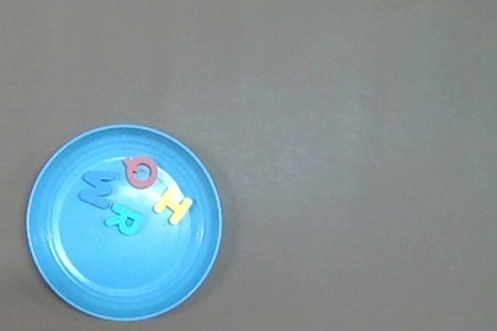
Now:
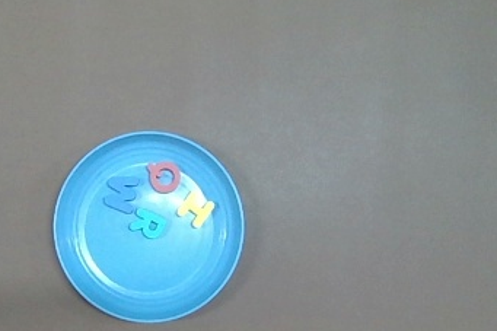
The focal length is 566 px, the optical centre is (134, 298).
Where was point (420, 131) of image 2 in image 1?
[398, 131]
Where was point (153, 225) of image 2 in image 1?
[129, 221]
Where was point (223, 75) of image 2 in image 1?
[203, 68]
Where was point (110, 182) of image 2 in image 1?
[85, 177]
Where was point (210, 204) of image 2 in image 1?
[188, 201]
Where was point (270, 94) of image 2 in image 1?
[250, 89]
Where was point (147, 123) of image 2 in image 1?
[125, 116]
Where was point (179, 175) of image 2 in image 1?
[157, 170]
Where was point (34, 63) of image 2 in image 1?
[7, 51]
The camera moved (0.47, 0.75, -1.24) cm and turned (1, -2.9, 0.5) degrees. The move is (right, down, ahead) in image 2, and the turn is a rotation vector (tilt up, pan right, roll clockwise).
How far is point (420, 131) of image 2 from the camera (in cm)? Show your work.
Match in image 1: (398, 131)
Lens distortion: small
Without the rotation = (398, 131) rotated by (-1, 2.9, -0.5) degrees = (431, 135)
Parallax in x = 431 - 420 = 11 px
Pixels from centre = 431 - 134 = 297 px
Depth = (focal length * move right - pixels from centre * move ahead) / parallax = (566 * 0.47 - 297 * (-1.24)) / 11 = (266.02 - (-368.28)) / 11 = 634.3 / 11 = 57.7 cm
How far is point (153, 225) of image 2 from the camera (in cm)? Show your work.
Match in image 1: (129, 221)
Lens distortion: small
Without the rotation = (129, 221) rotated by (-1, 2.9, -0.5) degrees = (157, 231)
Parallax in y = 231 - 225 = 6 px, too small to triangulate
Estimated depth ≈ 60.3 cm
